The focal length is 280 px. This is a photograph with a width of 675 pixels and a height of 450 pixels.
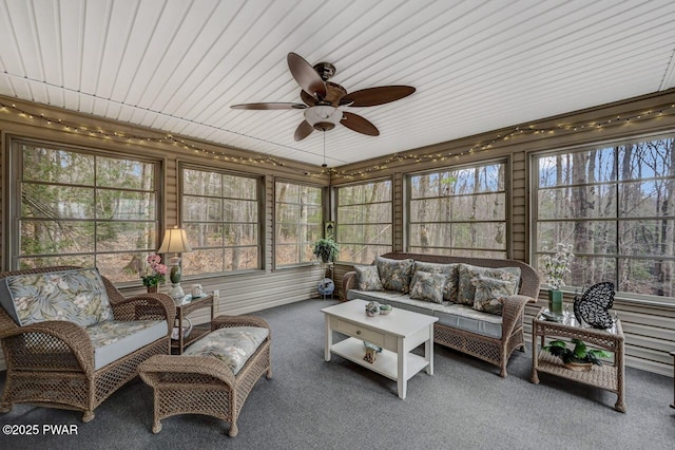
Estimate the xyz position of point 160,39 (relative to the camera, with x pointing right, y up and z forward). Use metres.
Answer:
(-1.28, 1.35, 2.06)

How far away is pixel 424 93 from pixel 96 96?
337 cm

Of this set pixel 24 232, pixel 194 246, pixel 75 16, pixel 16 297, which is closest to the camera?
pixel 75 16

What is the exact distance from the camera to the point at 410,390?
2.53m

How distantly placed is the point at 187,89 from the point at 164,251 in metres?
2.04

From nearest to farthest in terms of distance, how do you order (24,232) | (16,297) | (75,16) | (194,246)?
(75,16), (16,297), (24,232), (194,246)

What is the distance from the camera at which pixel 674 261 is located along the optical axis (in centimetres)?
288

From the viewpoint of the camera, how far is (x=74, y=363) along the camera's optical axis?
2135 millimetres

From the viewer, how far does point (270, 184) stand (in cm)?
522

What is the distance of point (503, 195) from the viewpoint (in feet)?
13.0

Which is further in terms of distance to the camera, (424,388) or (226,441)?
(424,388)

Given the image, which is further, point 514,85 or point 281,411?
point 514,85

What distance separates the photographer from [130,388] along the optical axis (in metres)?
2.53

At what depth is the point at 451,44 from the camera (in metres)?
2.08

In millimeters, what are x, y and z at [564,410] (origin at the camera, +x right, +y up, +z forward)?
(1800, -1466, 2240)

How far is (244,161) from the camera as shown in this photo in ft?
16.0

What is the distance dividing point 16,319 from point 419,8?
3.72 m

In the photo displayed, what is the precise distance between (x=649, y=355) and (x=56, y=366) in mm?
5370

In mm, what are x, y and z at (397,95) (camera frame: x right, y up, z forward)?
(460, 997, 2182)

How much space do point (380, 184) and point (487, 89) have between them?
280 centimetres

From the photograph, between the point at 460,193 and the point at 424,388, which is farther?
the point at 460,193

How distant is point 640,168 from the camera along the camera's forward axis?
121 inches

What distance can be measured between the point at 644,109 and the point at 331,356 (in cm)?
423
